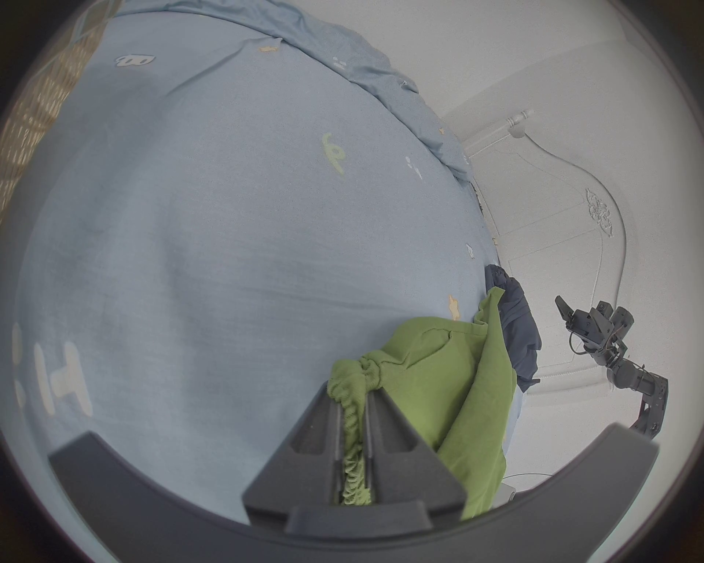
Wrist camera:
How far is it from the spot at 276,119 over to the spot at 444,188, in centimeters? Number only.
41.4

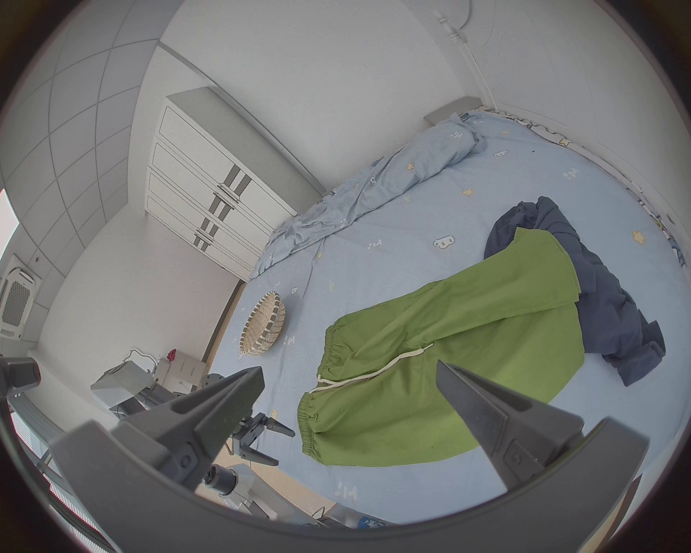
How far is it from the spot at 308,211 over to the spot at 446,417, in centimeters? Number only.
128.8

